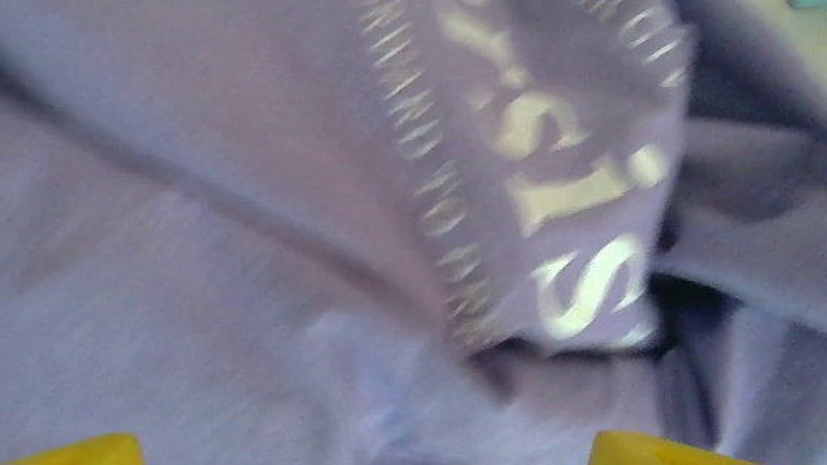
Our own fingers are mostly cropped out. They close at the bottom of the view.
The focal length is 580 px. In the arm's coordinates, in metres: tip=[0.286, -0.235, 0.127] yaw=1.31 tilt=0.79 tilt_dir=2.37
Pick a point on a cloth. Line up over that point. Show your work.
Cloth: pixel (272, 196)
Going straight down, the gripper lands at: (225, 420)
Error right in the image ≈ -0.002 m
Error up in the image ≈ 0.058 m
Image right, in the arm's axes = (cos(yaw), sin(yaw)) = (cos(1.31), sin(1.31)) = (0.258, 0.966)
Image up, in the arm's axes = (-sin(yaw), cos(yaw)) = (-0.966, 0.258)
Move = error right × image right + error up × image up = -0.002 × (0.258, 0.966) + 0.058 × (-0.966, 0.258) = (-0.057, 0.013) m
Goal = tip + move = (0.286, -0.235) + (-0.057, 0.013) = (0.229, -0.222) m
Length of the move = √((-0.057)² + 0.013²) = 0.058 m
Already lined up (within 0.02 m)? 0.058 ≥ 0.02, so no
